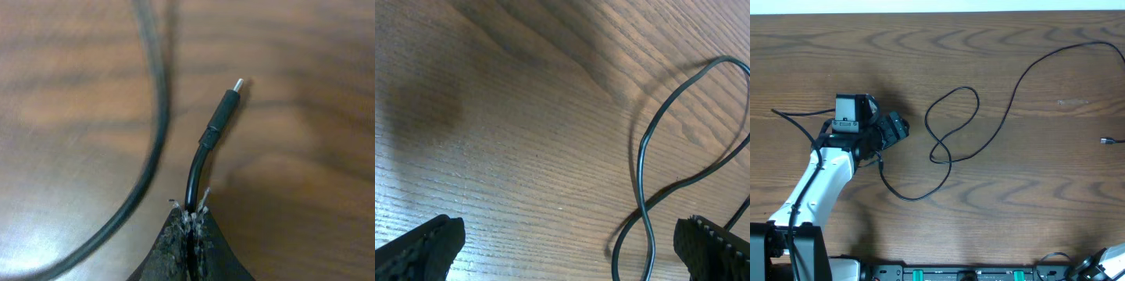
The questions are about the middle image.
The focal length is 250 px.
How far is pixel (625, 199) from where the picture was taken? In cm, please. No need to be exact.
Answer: 20 cm.
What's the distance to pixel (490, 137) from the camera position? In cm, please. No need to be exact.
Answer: 15 cm.
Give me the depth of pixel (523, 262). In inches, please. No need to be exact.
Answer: 7 in.
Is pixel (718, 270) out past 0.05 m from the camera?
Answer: Yes.
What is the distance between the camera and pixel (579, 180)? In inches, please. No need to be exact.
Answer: 7 in.
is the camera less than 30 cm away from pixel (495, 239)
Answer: Yes.
